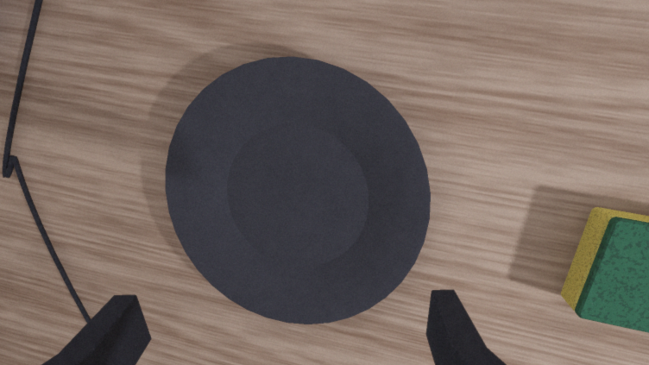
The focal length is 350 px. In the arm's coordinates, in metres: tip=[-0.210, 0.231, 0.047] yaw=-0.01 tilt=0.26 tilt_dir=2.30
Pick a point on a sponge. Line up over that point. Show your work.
Sponge: at (640, 274)
Spot straight below the gripper: (338, 225)
Offset right in the image ≈ 0.170 m
Offset up in the image ≈ -0.014 m
Image right, in the arm's axes = (cos(yaw), sin(yaw)) = (cos(-0.01), sin(-0.01)) = (1.000, -0.010)
Image up, in the arm's axes = (-sin(yaw), cos(yaw)) = (0.010, 1.000)
Move = offset right × image right + offset up × image up = 0.170 × (1.000, -0.010) + (-0.014) × (0.010, 1.000) = (0.170, -0.016) m
Target = tip + move = (-0.210, 0.231) + (0.170, -0.016) = (-0.040, 0.215) m
Distance to move = √(0.170² + (-0.016)²) = 0.171 m
Already lined up (within 0.02 m)? 0.171 ≥ 0.02, so no
